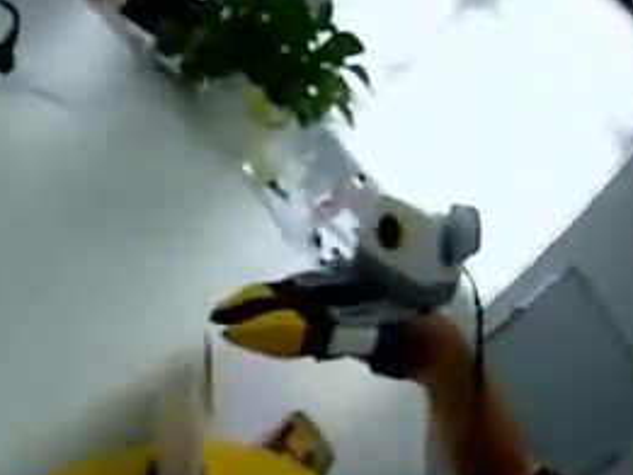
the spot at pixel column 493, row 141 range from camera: 2.51m.
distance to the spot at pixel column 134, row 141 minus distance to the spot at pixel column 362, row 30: -2.13m.
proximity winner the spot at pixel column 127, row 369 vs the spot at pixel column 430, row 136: The spot at pixel column 127, row 369.
